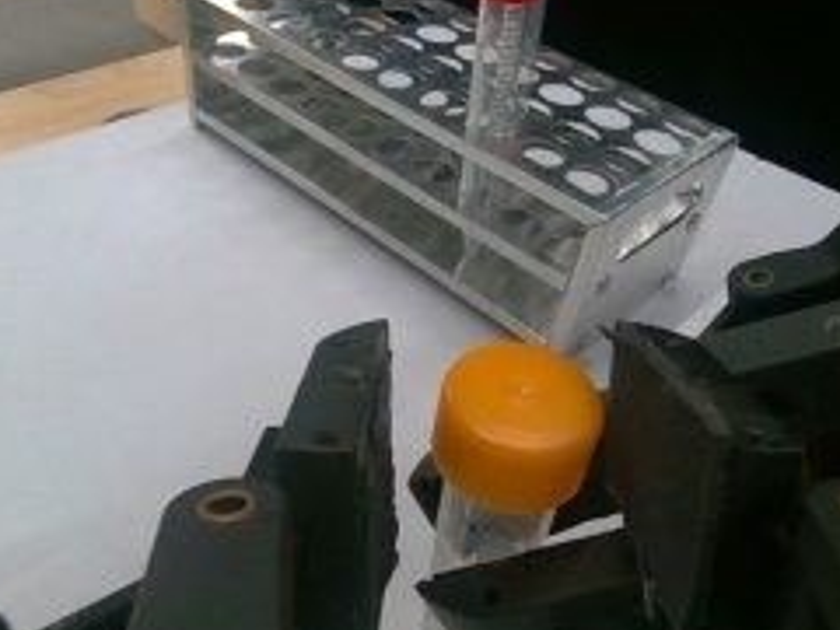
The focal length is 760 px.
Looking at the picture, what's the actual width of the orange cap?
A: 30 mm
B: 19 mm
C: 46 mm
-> B: 19 mm
